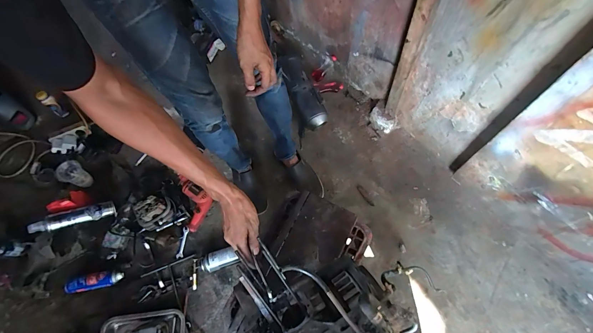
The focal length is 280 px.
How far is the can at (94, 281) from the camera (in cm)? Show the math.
Edge pixels: (64, 287), (124, 275)
True size ~ 21.9 cm
Size in pixels = sqrt((124 - 64)**2 + (287 - 275)**2) = 61 px
Depth = focal length * true size / size in pixels = 280 * 21.9 / 61 = 100.5 cm
